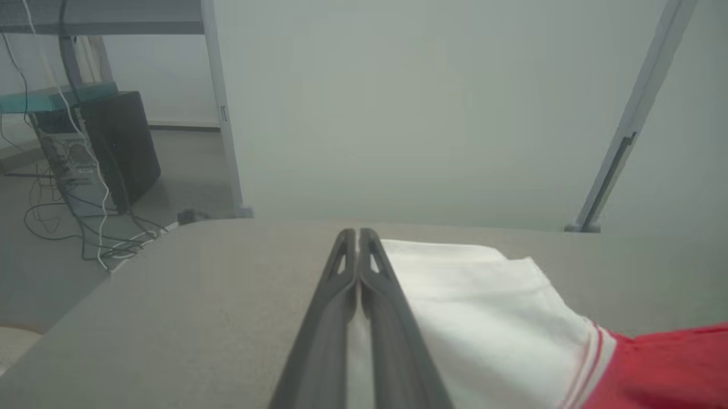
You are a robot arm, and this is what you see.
Q: How far does the camera sit from the spot at pixel 611,243?
A: 25.2 cm
B: 43.9 cm
A: B
Q: Less than 50 cm between the lens and the spot at pixel 212,389?
A: Yes
B: No
A: A
Q: From where this photo was taken, how far away is the spot at pixel 425,147?
A: 69.5 cm
B: 48.1 cm
A: A
Q: Out of the spot at pixel 447,76 and the spot at pixel 110,354, which is closer in?
A: the spot at pixel 110,354
B: the spot at pixel 447,76
A: A
Q: Depth order question: does the spot at pixel 90,324 come after the spot at pixel 54,180 going away from the camera?
A: Yes
B: No
A: B
Q: Using depth, how far is the spot at pixel 447,76 from the spot at pixel 54,180?
A: 255.5 cm
B: 146.2 cm
A: B
Q: If you stretched a string from the spot at pixel 110,354 straight to the spot at pixel 90,324, how long would it be?
A: 6.3 cm
B: 9.6 cm
A: A
